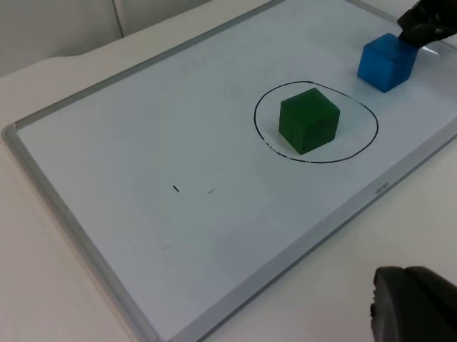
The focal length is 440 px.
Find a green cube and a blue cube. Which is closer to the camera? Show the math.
Green cube: pixel (308, 120), depth ≈ 49.4 cm
Blue cube: pixel (385, 63), depth ≈ 58.1 cm
Compare the depths: 49.4 < 58.1
Closer: green cube
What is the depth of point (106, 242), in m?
0.459
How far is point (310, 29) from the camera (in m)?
0.707
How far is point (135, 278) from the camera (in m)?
0.430
